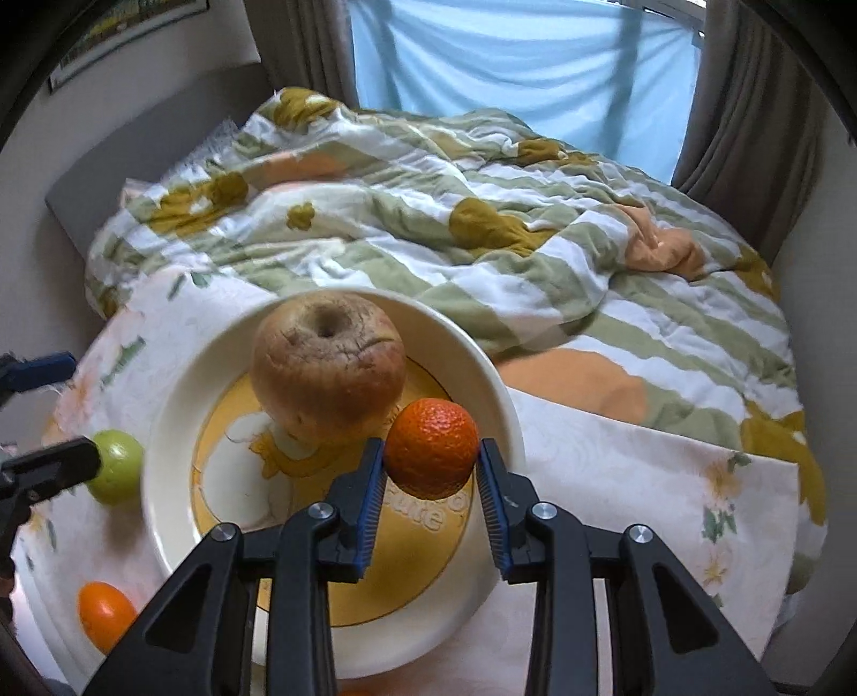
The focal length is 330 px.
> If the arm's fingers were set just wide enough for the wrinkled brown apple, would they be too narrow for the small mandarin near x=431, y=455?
no
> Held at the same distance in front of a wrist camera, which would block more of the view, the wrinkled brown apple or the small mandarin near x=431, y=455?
the wrinkled brown apple
